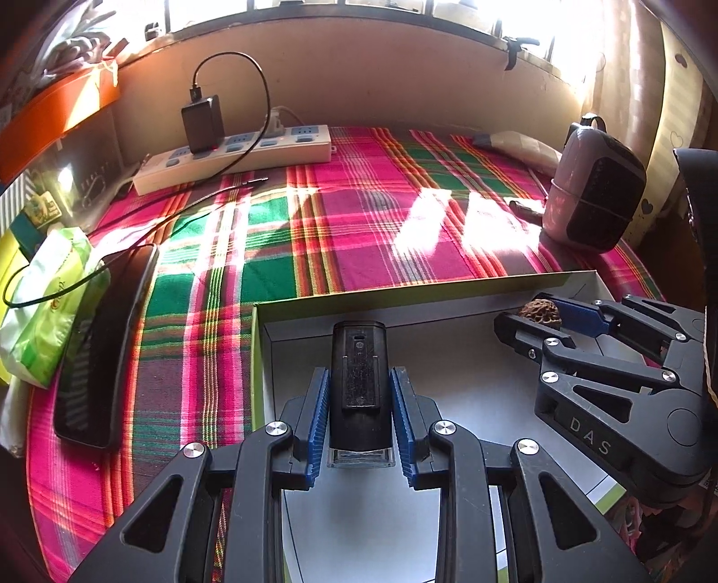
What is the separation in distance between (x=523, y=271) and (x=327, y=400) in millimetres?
189

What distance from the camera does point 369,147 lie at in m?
0.32

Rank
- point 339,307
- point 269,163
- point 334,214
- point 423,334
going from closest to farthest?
point 339,307 → point 423,334 → point 334,214 → point 269,163

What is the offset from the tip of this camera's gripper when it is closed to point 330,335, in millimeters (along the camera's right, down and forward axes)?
(-15, -18, 22)

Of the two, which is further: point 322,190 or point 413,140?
point 413,140

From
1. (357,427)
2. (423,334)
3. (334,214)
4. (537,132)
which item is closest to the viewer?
(357,427)

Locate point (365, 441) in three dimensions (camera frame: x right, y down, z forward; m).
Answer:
(0.003, 0.051, 0.094)

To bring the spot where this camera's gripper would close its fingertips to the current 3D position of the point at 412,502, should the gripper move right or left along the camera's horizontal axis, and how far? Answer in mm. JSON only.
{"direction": "right", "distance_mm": 25}

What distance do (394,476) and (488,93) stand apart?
57.1 cm

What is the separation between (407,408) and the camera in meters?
0.09

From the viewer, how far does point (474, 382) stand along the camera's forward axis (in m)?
0.14

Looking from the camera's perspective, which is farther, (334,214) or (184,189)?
(184,189)

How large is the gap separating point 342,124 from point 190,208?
294 millimetres

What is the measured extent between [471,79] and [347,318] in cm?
49.1

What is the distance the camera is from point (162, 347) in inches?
5.52

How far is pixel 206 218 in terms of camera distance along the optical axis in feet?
0.70

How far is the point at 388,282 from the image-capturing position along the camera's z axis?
0.590 feet

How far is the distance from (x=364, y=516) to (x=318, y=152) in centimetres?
31.9

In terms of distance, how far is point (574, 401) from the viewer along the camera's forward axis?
0.07 metres

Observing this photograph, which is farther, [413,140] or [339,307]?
[413,140]

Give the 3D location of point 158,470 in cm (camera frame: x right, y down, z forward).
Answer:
(-10.7, 8.8, 9.8)

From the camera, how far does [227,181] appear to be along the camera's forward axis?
0.836 ft

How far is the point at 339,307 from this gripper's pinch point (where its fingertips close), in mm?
35

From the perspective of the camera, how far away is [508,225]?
9.35 inches

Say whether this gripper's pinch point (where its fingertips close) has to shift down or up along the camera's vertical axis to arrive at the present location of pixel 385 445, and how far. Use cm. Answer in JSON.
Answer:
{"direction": "down", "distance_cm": 1.9}

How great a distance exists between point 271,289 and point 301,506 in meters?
0.13

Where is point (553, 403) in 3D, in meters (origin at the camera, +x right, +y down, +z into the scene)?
(0.071, 0.036, 0.077)
